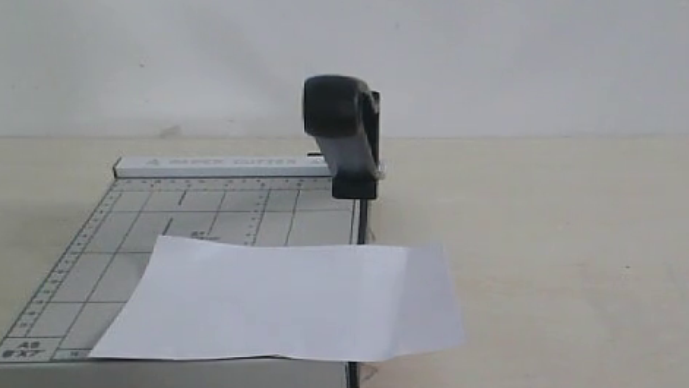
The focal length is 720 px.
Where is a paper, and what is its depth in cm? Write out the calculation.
Pixel: (208, 299)
Edge pixels: (131, 297), (456, 300)
Size in the image = sqrt((456 - 131)^2 + (300 - 297)^2) = 325 px
Physical size ≈ 18.0 cm
Distance = focal length * physical size / size in the image = 720 * 18.0 / 325 = 39.9 cm
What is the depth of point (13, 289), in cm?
47.3
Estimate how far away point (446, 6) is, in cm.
60.7
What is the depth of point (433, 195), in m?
0.583
